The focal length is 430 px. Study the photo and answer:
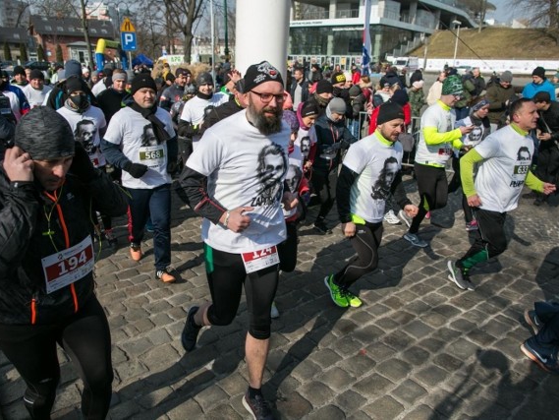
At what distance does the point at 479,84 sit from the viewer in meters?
16.4

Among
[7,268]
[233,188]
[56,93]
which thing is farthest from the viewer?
[56,93]

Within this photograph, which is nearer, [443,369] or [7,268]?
[7,268]

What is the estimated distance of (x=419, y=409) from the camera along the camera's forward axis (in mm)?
3158

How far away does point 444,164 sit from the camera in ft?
20.2

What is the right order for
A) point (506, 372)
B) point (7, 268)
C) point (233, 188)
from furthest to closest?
point (506, 372), point (233, 188), point (7, 268)

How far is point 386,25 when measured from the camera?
62340 millimetres

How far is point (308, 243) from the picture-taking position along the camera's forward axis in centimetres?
635

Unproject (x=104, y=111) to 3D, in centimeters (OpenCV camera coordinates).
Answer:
(-292, -164, 721)

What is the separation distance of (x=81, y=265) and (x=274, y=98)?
1.51 meters

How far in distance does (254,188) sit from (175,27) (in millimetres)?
36974

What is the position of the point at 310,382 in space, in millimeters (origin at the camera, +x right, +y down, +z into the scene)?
(247, 1354, 3414)

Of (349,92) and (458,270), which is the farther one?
(349,92)

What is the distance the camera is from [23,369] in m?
2.32

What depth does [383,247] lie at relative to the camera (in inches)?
248

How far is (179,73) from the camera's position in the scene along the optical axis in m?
9.81

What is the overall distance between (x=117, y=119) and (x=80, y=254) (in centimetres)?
275

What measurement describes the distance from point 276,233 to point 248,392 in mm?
1127

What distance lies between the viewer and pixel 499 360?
3761 millimetres

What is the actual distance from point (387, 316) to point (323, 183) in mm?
2744

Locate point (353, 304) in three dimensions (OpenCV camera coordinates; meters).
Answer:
(0.78, 1.00, 4.58)

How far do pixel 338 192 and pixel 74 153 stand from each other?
2.59 metres
